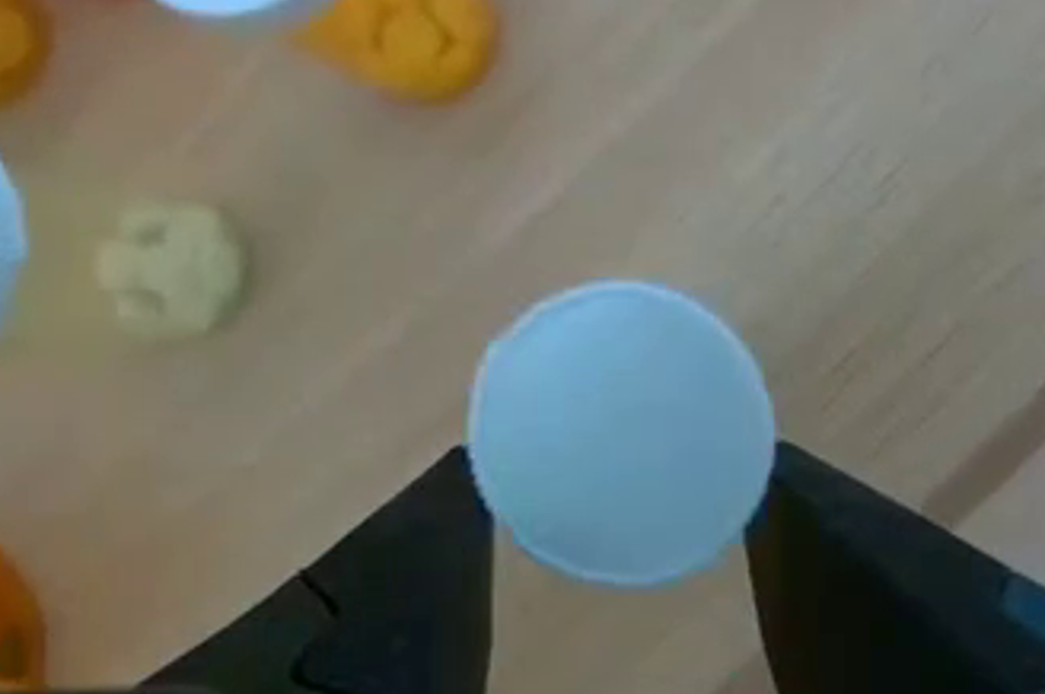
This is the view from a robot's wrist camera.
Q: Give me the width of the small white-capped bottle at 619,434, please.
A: ~2.7 cm
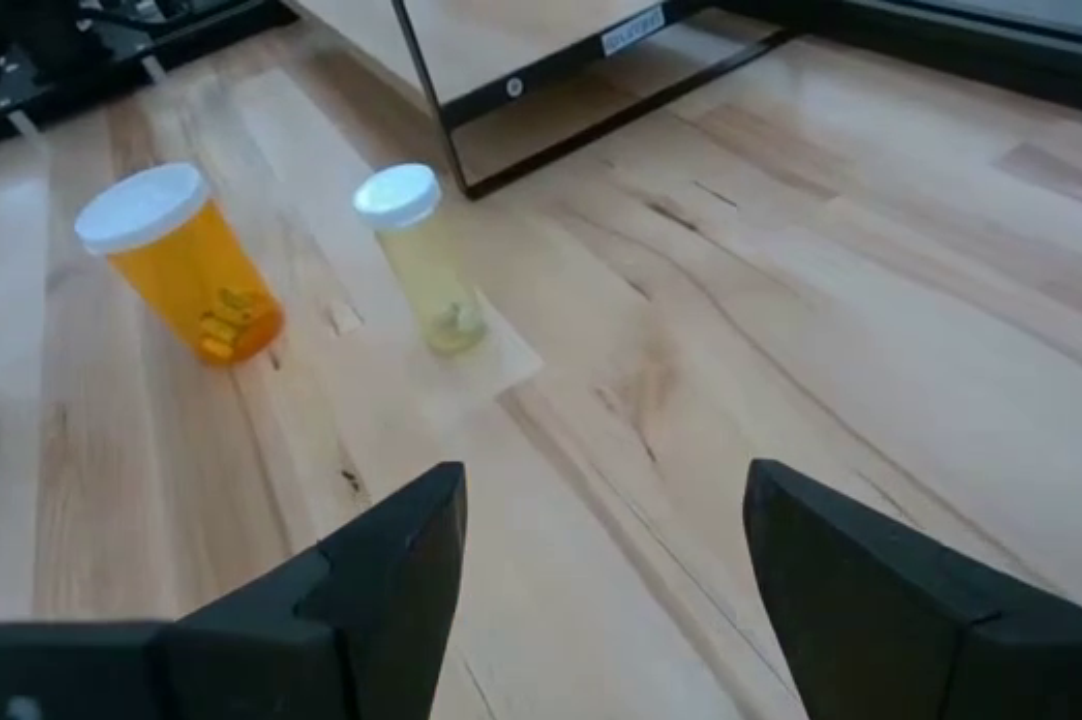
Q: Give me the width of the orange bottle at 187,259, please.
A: ~3.9 cm
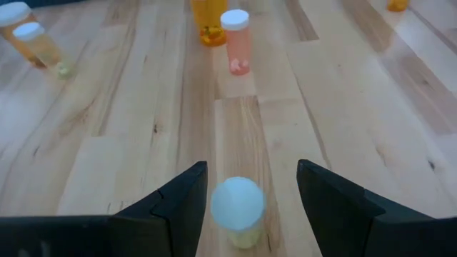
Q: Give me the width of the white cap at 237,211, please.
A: ~2.6 cm
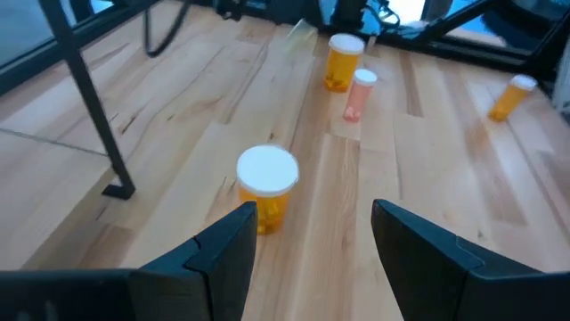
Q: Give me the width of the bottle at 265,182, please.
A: ~3.6 cm
